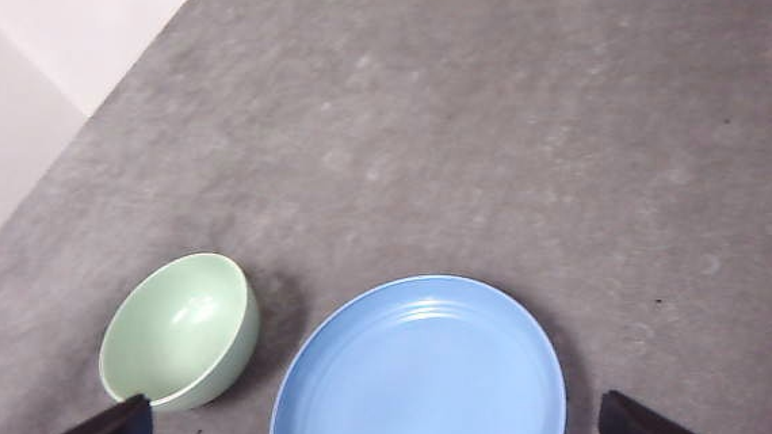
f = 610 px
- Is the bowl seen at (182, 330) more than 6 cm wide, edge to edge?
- Yes.
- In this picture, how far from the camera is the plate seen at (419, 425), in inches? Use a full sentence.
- The plate seen at (419, 425) appears at a camera distance of 16.0 in.
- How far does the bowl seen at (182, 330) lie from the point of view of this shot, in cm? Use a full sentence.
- The range from the camera to the bowl seen at (182, 330) is 55.3 cm.
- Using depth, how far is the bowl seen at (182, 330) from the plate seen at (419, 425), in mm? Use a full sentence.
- The straight-line distance between the bowl seen at (182, 330) and the plate seen at (419, 425) is 256 mm.
